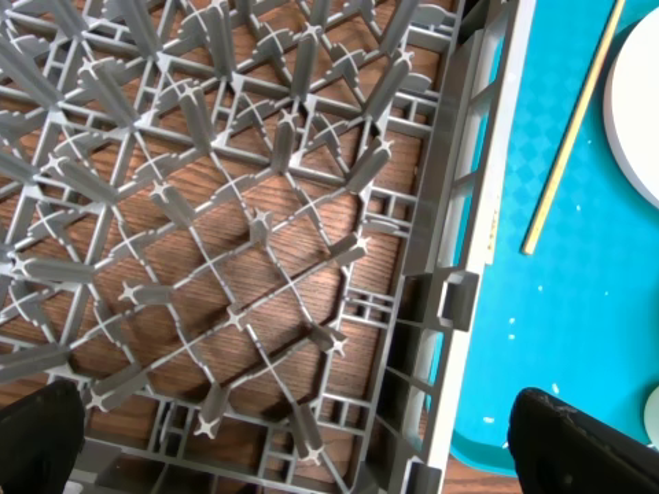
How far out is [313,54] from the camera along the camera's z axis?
9.73 inches

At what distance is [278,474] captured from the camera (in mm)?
284

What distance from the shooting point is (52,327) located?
27.3 cm

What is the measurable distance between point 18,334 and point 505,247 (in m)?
0.34

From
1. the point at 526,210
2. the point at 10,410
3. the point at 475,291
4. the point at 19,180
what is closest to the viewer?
the point at 10,410

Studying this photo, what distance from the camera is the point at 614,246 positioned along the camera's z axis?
348mm

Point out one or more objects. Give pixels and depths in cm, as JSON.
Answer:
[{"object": "teal tray", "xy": [544, 343], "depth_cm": 33.1}]

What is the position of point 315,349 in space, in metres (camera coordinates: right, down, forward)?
(-0.010, 0.069, 0.300)

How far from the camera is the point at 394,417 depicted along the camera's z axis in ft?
0.90

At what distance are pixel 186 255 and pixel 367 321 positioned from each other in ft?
0.43

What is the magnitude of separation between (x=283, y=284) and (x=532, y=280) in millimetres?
181

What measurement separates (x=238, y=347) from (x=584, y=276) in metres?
0.26

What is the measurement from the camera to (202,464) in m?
0.27

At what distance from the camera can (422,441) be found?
24.1 cm

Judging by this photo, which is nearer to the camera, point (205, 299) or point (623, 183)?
point (205, 299)

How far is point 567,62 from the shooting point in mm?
359

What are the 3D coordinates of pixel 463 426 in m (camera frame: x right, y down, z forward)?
(0.093, 0.125, 0.316)

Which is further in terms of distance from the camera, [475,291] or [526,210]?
[526,210]
